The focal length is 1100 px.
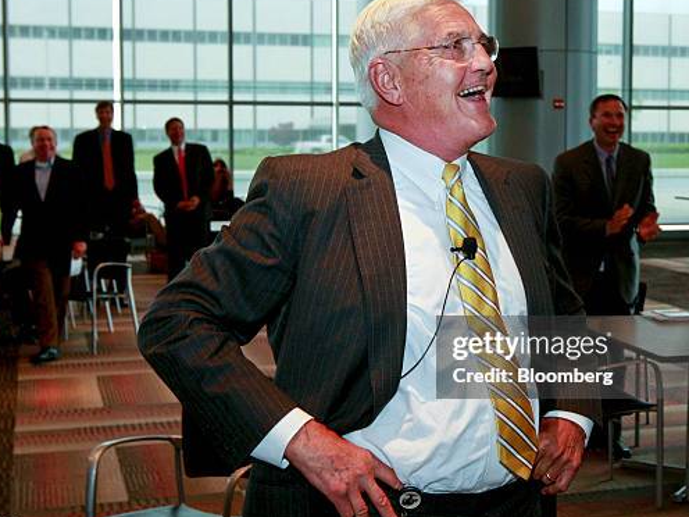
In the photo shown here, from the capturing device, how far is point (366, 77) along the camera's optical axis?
6.57 feet

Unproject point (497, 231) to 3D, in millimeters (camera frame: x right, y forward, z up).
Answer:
(279, 2006, 49)

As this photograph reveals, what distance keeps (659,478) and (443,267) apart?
3.38 m

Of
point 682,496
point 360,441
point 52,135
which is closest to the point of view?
point 360,441

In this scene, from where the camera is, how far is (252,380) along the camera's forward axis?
1718 millimetres

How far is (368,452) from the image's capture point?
67.9 inches

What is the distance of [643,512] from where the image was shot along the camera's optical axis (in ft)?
15.8

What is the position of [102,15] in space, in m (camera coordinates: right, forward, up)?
(-3.54, 16.17, 3.54)

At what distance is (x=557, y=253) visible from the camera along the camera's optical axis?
7.01ft

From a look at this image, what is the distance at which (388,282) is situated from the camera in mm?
1808

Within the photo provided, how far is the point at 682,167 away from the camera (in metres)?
18.9

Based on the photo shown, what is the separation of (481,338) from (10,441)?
15.5 feet

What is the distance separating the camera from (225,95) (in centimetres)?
1677

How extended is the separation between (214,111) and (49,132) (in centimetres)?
864

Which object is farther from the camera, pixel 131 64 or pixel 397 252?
pixel 131 64

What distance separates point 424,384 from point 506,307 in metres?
0.22

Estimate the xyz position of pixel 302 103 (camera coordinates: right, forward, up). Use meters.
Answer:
(-0.65, 17.05, 2.39)

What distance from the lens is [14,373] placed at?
785 cm

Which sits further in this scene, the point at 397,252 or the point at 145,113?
the point at 145,113

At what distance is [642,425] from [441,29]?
489 cm

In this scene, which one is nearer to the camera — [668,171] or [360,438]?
[360,438]

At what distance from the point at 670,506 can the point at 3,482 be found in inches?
121

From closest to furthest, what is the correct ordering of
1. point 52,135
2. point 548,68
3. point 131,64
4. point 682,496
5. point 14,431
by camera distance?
point 682,496 → point 14,431 → point 52,135 → point 548,68 → point 131,64
